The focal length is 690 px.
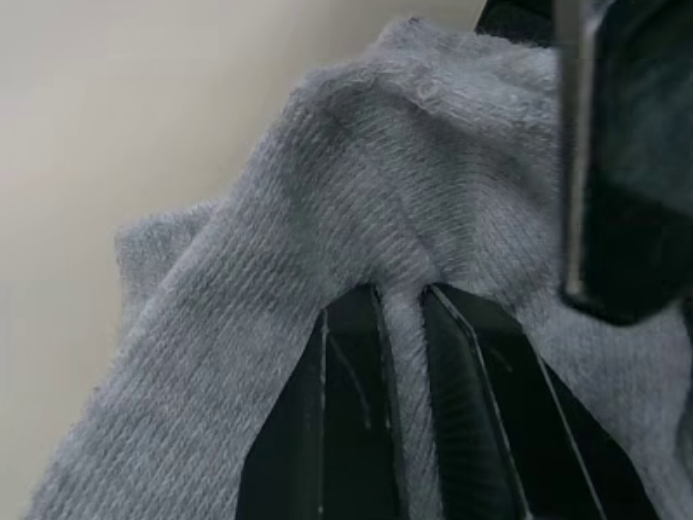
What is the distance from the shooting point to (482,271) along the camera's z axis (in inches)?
3.71

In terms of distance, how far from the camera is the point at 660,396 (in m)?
0.080

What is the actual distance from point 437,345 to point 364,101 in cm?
3.4

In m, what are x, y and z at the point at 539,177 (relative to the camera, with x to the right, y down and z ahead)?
(0.025, -0.011, 0.091)

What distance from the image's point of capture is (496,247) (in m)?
0.094

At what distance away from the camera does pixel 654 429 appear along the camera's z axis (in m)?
0.079

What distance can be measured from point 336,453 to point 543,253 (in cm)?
4.3

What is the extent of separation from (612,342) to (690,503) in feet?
0.063

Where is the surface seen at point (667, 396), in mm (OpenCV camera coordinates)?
(38, 16, 81)

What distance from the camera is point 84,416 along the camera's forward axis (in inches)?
3.10

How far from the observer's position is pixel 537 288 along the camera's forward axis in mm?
91

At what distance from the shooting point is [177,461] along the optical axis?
0.079 meters

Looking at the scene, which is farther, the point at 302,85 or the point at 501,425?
the point at 302,85

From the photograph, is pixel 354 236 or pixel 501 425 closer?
pixel 501 425

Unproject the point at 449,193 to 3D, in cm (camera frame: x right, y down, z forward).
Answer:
(1.4, -0.9, 9.6)

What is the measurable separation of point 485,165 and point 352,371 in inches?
1.49

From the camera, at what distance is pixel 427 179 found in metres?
0.096

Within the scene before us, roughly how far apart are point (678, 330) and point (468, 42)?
1.89 inches

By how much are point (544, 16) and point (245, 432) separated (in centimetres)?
7.5

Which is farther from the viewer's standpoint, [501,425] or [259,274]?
[259,274]

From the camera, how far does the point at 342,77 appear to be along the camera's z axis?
0.301ft
